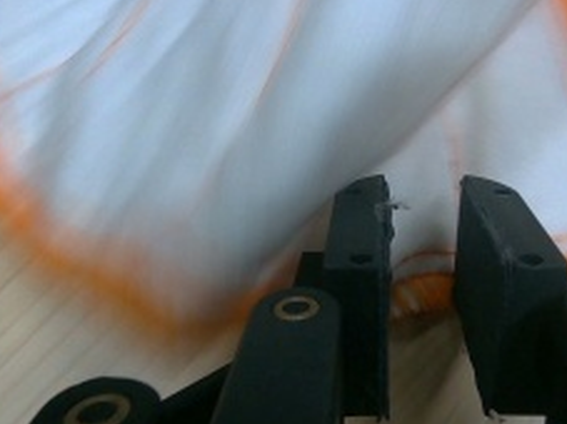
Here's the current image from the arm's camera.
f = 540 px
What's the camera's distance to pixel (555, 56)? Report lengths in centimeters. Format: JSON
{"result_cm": 12.8}
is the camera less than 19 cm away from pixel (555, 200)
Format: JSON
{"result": true}
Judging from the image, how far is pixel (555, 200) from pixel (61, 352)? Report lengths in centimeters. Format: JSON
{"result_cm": 10.7}
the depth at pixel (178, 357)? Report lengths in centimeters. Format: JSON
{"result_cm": 11.0}
